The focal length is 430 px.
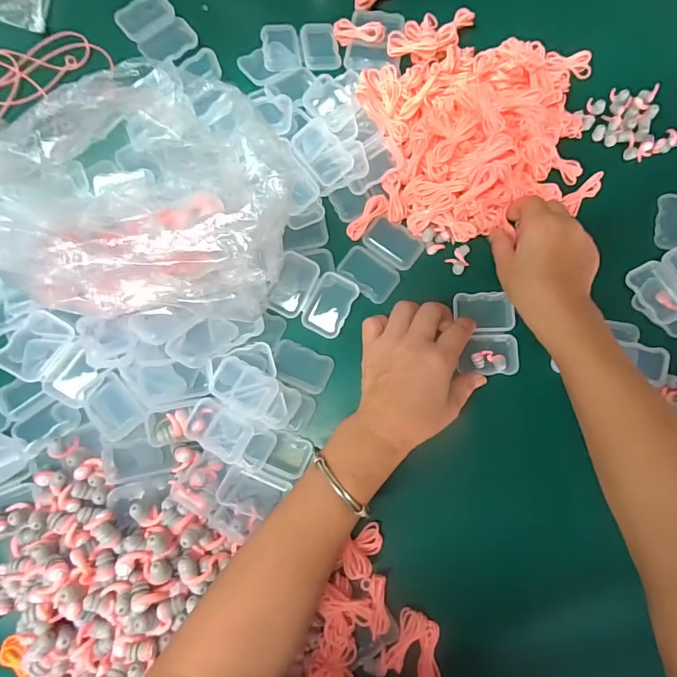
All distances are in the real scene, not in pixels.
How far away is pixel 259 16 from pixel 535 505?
1.977ft

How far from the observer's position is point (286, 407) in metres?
0.363

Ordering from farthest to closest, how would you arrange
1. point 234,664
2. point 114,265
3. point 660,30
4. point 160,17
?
point 660,30 → point 160,17 → point 114,265 → point 234,664

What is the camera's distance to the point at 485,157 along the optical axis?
1.166 feet

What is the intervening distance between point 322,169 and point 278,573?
13.50 inches

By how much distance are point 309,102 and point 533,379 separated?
333mm

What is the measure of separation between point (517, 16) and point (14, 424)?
2.349 ft

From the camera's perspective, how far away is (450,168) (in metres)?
0.372

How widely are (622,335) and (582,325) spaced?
4.45 inches

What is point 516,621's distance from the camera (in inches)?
13.36

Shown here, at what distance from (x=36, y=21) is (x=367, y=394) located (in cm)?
49.7

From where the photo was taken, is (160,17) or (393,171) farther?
(160,17)

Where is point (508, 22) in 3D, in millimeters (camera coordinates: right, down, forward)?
(218, -405, 545)

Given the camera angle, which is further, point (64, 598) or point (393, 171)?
point (393, 171)

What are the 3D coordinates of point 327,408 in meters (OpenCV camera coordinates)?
(-0.009, 0.064, 0.388)

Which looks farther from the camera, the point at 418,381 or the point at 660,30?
the point at 660,30

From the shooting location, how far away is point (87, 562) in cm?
31.3

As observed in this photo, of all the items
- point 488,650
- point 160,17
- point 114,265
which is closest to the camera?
point 114,265

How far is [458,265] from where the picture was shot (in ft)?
1.305

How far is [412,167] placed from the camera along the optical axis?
38.3cm

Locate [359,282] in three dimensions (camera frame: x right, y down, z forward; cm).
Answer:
(2.0, -5.1, 39.2)

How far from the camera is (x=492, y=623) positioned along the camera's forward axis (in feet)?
1.136

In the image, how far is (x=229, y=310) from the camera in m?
0.375
